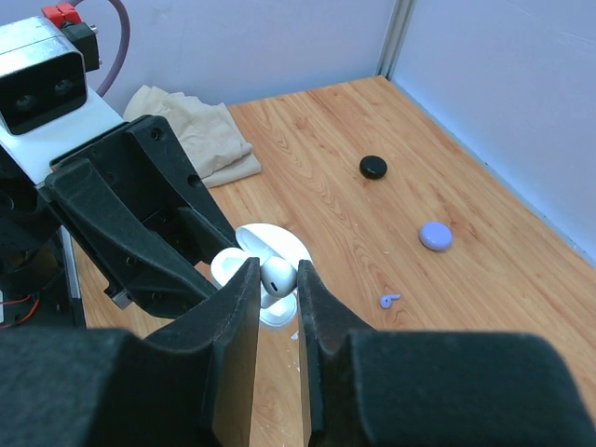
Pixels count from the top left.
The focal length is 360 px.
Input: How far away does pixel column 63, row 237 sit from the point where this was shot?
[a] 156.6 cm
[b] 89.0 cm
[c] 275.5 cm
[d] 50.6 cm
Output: d
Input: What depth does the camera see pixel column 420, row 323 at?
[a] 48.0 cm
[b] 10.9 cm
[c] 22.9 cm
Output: a
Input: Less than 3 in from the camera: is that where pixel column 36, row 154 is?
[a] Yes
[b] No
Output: b
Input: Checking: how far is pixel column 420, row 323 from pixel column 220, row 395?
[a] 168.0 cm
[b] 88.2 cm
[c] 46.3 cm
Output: c
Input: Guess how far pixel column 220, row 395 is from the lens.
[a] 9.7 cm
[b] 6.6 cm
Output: b
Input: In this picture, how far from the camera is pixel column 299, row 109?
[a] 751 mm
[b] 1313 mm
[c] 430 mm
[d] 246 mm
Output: a
